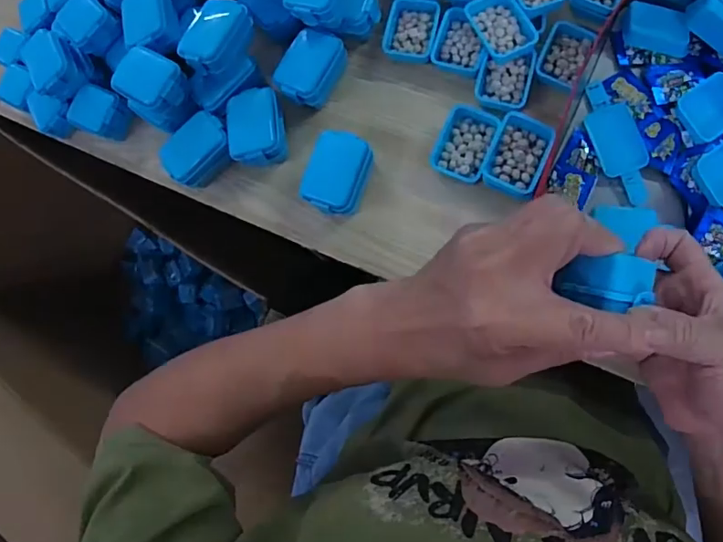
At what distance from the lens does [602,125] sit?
15.81 inches

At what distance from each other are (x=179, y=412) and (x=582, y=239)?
0.799 feet

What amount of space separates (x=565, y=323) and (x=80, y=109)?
466mm

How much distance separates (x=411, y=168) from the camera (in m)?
0.443

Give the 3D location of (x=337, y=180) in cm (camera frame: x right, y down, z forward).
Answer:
(-1.8, -6.7, 41.0)

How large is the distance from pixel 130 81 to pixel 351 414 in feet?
1.092

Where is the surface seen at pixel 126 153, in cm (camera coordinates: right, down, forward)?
(-22.2, -10.9, 48.7)

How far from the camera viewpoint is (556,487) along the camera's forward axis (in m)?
0.310

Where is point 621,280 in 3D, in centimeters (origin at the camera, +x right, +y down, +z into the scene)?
(11.8, 0.4, 23.5)

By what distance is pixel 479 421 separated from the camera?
393mm

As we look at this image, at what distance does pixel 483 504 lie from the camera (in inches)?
10.89

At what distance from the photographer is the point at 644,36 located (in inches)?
15.35

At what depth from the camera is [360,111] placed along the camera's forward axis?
0.451 m

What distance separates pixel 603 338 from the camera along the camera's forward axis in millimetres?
218

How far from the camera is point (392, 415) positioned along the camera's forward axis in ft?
1.425
